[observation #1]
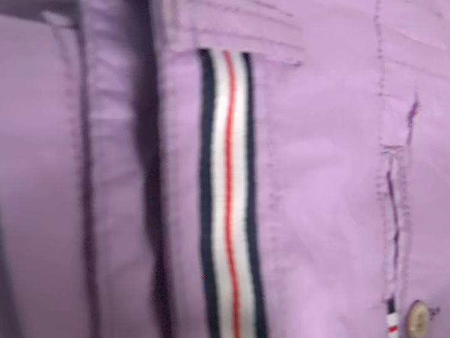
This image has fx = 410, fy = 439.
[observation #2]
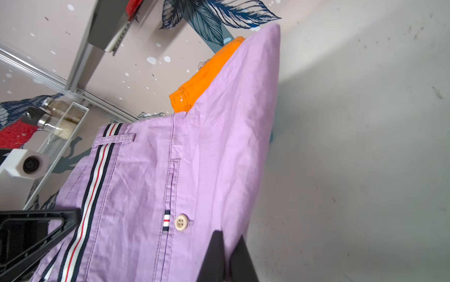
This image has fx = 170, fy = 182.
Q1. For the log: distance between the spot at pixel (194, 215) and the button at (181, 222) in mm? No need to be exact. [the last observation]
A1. 16 millimeters

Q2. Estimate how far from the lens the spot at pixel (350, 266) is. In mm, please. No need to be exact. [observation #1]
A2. 137 millimeters

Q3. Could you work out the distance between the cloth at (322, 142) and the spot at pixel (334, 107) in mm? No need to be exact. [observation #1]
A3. 13 millimeters

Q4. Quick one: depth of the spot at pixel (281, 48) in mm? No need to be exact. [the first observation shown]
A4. 111 millimeters

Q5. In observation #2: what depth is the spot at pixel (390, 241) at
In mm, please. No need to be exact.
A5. 209 millimeters

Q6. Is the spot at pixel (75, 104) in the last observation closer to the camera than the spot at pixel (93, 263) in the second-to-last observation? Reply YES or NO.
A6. NO

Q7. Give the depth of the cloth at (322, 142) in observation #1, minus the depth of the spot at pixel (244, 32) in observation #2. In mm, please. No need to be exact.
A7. -435 millimeters

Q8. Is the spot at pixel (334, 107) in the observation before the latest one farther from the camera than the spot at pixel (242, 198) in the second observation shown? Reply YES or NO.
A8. YES

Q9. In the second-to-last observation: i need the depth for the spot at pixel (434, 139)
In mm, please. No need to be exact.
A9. 191 millimeters

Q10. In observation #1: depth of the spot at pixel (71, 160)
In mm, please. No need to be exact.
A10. 76 millimeters

